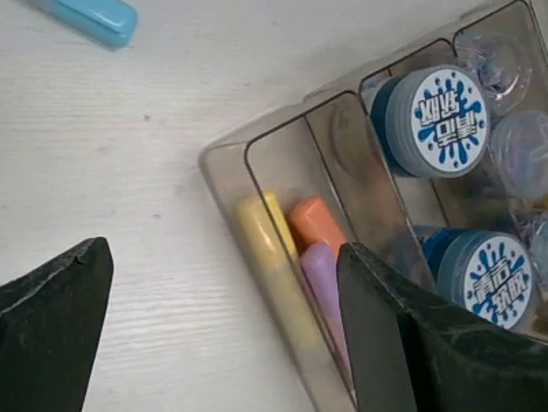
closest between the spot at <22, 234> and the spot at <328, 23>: spot at <22, 234>
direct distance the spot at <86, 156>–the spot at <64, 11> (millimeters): 75
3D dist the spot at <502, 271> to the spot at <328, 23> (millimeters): 191
